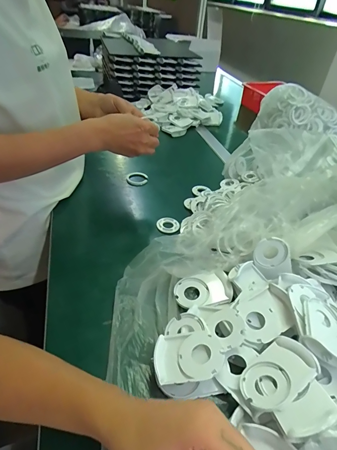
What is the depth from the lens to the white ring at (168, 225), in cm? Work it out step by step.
Opposite edges: (156, 225), (180, 225)
Real span across the view ≈ 4.7 cm
Span in the image = 180 - 156 = 24 px
Focal length ≈ 290 px
Distance = focal length × real span / span in the image = 290 × 4.7 / 24 = 56.8 cm
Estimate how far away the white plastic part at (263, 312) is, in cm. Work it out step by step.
Opposite edges: (244, 337), (292, 314)
Real span across the view ≈ 6.9 cm
Span in the image = √((292 - 244)² + (337 - 314)²) = 53 px
Distance = focal length × real span / span in the image = 290 × 6.9 / 53 = 37.8 cm
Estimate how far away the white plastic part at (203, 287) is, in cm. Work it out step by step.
Opposite edges: (174, 296), (231, 285)
Real span across the view ≈ 8.7 cm
Span in the image = √((231 - 174)² + (296 - 285)²) = 58 px
Distance = focal length × real span / span in the image = 290 × 8.7 / 58 = 43.5 cm
